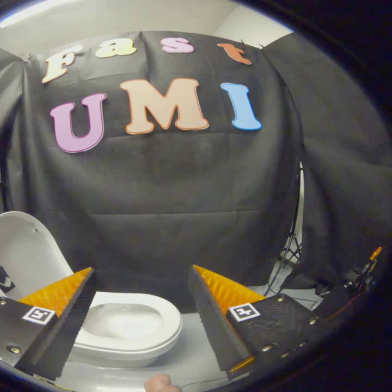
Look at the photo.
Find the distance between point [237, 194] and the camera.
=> It's roughly 78.5 centimeters from the lens.
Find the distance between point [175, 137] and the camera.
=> It's roughly 72.7 centimeters from the lens.
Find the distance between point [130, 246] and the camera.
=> It's roughly 72.1 centimeters from the lens.
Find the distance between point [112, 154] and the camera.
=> It's roughly 69.0 centimeters from the lens.
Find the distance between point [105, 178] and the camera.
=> It's roughly 69.3 centimeters from the lens.
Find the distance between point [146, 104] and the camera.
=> It's roughly 68.1 centimeters from the lens.
